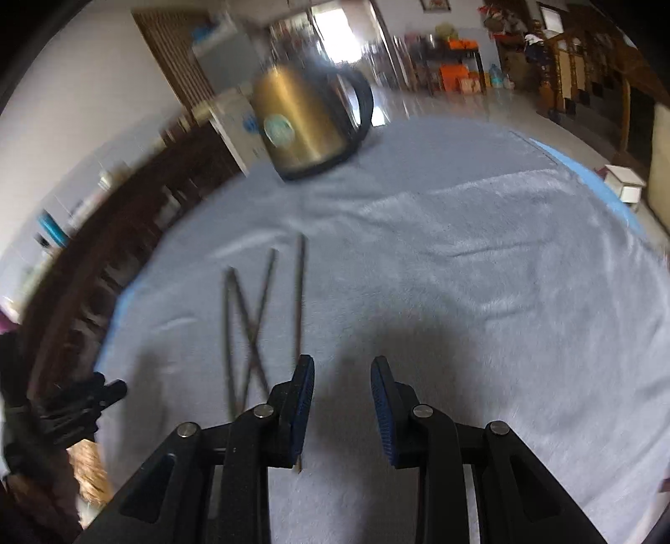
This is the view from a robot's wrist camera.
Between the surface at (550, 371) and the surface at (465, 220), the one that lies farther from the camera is the surface at (465, 220).
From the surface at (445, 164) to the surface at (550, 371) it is 28.9cm.
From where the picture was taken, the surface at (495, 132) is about 32.6cm away.
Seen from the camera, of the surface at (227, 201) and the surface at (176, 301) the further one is the surface at (227, 201).
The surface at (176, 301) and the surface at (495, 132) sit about 59.3cm from each other.
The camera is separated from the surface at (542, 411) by 11.0cm.
